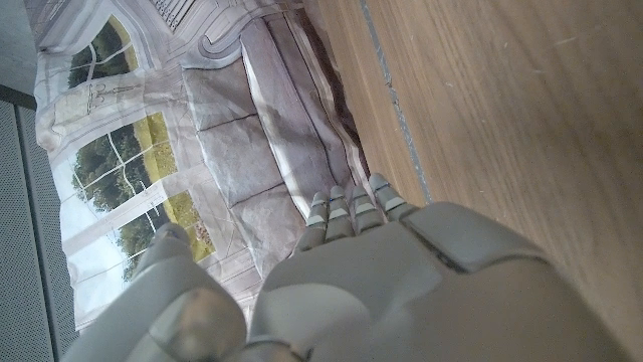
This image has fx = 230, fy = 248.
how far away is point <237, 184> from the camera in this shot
Approx. 539 millimetres.
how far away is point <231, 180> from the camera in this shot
Approx. 533 millimetres.
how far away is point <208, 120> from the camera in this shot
Approx. 536 millimetres.
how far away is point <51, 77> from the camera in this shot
Approx. 613 millimetres.
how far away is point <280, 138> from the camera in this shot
Approx. 536 millimetres.
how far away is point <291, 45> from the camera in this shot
Approx. 547 millimetres.
